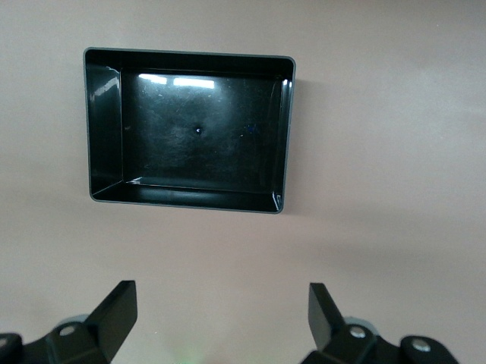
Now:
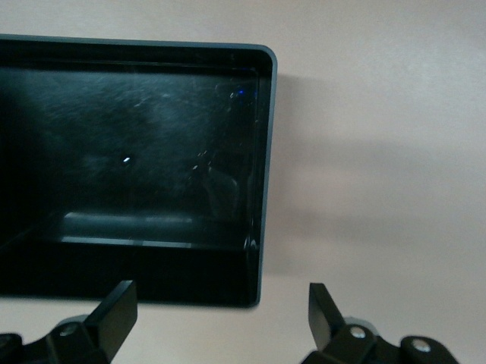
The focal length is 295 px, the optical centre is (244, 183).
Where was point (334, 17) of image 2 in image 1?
[328, 45]
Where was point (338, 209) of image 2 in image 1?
[333, 166]
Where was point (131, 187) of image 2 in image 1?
[200, 148]
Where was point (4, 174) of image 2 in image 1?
[121, 138]
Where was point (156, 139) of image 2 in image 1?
[219, 117]
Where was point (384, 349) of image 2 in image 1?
on the gripper
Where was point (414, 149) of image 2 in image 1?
[380, 125]
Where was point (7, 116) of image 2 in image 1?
[129, 101]
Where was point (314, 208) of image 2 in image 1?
[317, 164]
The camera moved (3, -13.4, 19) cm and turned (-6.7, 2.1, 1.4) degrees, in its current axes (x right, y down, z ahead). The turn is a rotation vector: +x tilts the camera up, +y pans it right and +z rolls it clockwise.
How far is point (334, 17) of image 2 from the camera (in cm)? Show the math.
In image 1: (328, 45)
Lens distortion: small
Without the rotation = (328, 45) rotated by (6.7, -2.1, -1.4) degrees = (317, 0)
Disparity in x = 317 − 334 = -17 px
Pixels from centre = 317 − 244 = 73 px
Depth = (focal length × move right − pixels from centre × move ahead) ÷ disparity = (295 × 3 − 73 × 19) ÷ (-17) = (885 − 1387) ÷ (-17) = -502 ÷ (-17) = 29.5 cm
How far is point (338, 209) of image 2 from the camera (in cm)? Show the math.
In image 1: (333, 166)
Lens distortion: small
Without the rotation = (333, 166) rotated by (6.7, -2.1, -1.4) degrees = (322, 129)
Disparity in y = 129 − 209 = -80 px
Pixels from centre = 129 − 183 = -54 px
Depth = (focal length × move down − pixels from centre × move ahead) ÷ disparity = (295 × (-13.4) − (-54) × 19) ÷ (-80) = (-3953 − (-1026)) ÷ (-80) = -2927 ÷ (-80) = 36.6 cm
